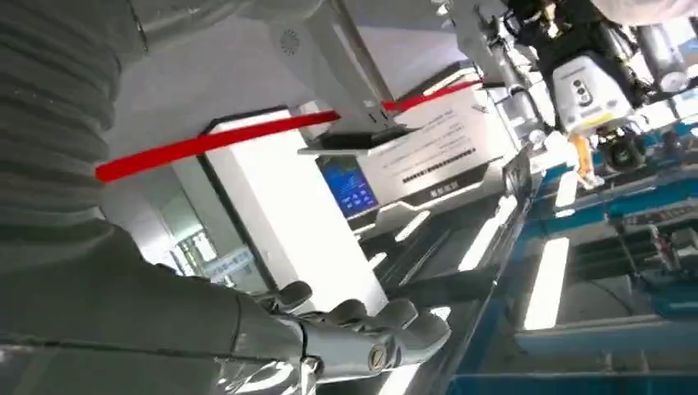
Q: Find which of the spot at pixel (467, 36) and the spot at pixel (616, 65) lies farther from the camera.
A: The spot at pixel (467, 36)
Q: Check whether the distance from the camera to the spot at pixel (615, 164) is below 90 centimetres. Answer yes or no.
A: No
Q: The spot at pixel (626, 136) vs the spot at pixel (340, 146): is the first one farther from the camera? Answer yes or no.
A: Yes
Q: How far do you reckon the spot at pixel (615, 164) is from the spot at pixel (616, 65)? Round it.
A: 54 centimetres
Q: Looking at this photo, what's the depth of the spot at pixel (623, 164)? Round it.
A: 184 centimetres
